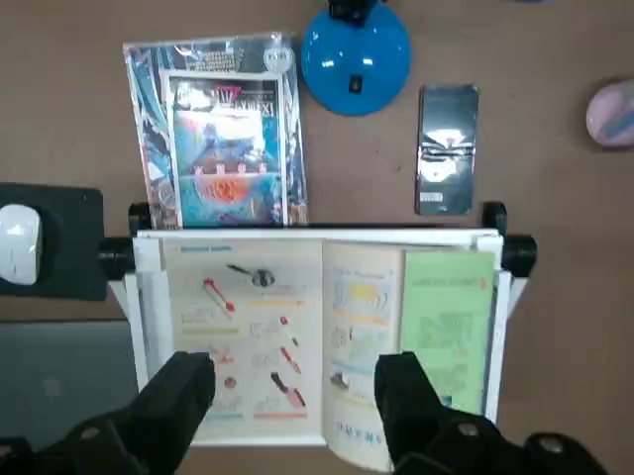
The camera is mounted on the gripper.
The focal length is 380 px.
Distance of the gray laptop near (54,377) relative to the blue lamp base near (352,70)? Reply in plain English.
The straight-line distance between the blue lamp base near (352,70) and the gray laptop near (54,377) is 61.3 cm.
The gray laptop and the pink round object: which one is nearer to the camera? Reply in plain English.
The gray laptop and the pink round object differ in depth, and the closer of them is the pink round object.
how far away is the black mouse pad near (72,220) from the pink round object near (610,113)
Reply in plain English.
The pink round object near (610,113) and the black mouse pad near (72,220) are 71.3 cm apart.
